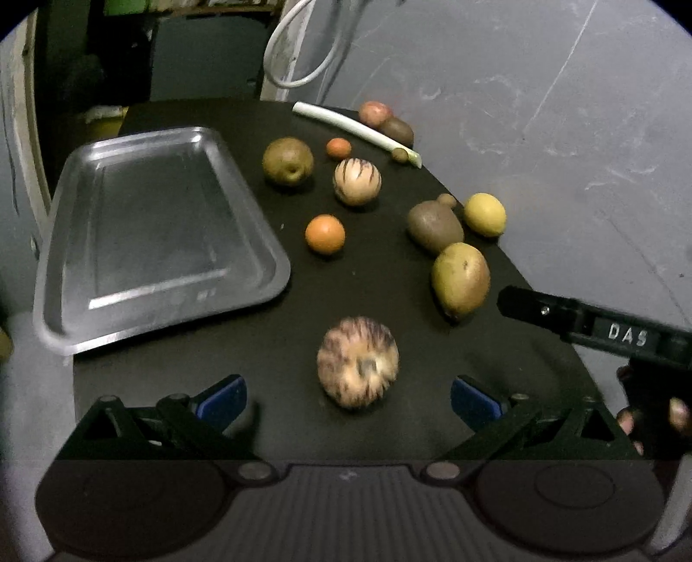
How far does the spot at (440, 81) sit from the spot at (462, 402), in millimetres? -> About 522 mm apart.
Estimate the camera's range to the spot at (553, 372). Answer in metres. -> 0.295 m.
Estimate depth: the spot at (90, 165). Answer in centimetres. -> About 27.1 cm from the camera.
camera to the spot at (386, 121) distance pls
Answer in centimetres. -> The camera is 50.0 cm from the spot at (386, 121).
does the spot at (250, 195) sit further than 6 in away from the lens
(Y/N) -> Y
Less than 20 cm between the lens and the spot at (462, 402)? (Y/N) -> Y
